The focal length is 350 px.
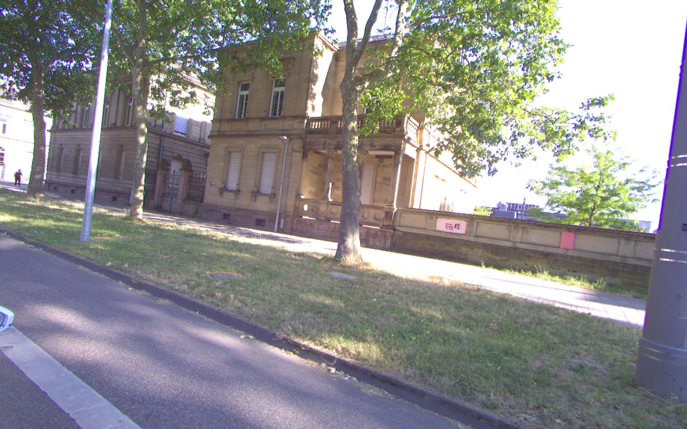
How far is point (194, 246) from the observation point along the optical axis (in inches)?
377

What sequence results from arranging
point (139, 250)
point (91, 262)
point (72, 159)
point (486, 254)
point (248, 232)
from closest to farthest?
point (91, 262)
point (139, 250)
point (486, 254)
point (248, 232)
point (72, 159)

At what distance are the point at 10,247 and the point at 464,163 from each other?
408 inches

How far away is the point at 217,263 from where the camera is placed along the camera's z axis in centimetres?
773

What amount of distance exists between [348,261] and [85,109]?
3224cm

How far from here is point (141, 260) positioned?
7.10 metres

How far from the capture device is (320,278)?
7293 mm

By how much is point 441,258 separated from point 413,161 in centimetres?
474

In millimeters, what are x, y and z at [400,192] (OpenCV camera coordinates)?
(2554, -1398, 16274)

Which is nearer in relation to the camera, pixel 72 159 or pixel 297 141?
pixel 297 141

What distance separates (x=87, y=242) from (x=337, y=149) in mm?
10327

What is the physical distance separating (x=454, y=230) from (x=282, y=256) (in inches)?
274

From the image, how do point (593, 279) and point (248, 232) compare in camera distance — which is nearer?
point (593, 279)

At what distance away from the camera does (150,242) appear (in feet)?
30.6

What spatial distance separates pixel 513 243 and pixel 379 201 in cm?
646

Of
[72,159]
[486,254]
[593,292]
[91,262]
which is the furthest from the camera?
[72,159]

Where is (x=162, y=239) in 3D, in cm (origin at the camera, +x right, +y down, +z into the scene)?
(-524, 42, 1015)

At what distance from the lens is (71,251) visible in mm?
7474

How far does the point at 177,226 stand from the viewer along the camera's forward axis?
14.0m

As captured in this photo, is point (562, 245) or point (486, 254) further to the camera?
point (486, 254)

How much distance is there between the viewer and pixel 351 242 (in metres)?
9.07

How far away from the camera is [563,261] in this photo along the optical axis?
11.4m

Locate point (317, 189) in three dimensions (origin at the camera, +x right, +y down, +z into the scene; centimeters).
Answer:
(-142, -176, 1847)
